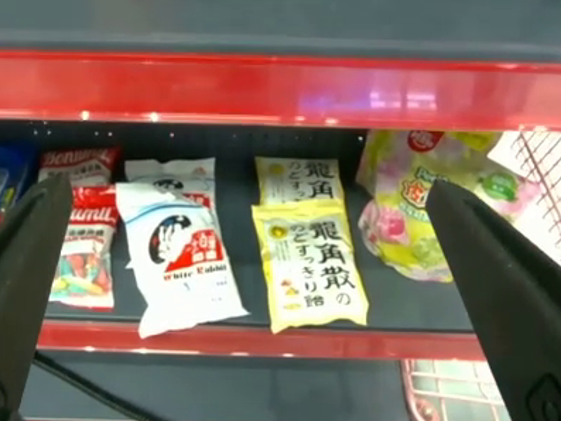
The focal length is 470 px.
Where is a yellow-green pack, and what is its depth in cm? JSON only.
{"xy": [318, 295], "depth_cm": 50.1}
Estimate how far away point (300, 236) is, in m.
0.541
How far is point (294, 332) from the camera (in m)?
0.492
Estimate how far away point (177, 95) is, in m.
0.236
